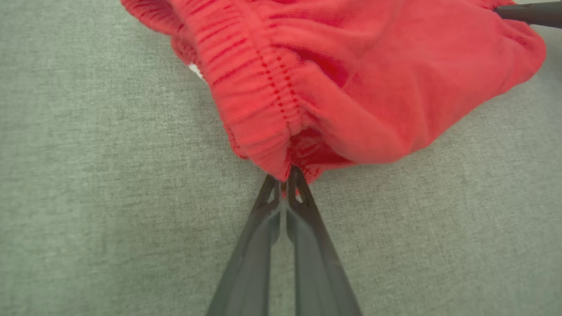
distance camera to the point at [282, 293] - 9.1 centimetres
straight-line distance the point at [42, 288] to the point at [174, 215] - 4.8 centimetres
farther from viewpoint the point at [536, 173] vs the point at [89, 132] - The point at [536, 173]
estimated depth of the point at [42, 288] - 7.5 centimetres
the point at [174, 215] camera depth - 8.9 centimetres
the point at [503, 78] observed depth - 14.5 centimetres
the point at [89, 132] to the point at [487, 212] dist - 19.5 centimetres
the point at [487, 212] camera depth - 12.4 centimetres
